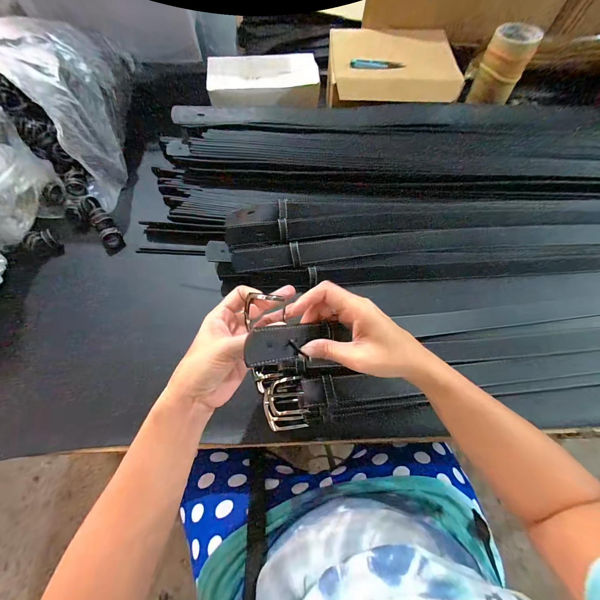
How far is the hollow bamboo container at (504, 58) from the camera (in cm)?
56.9
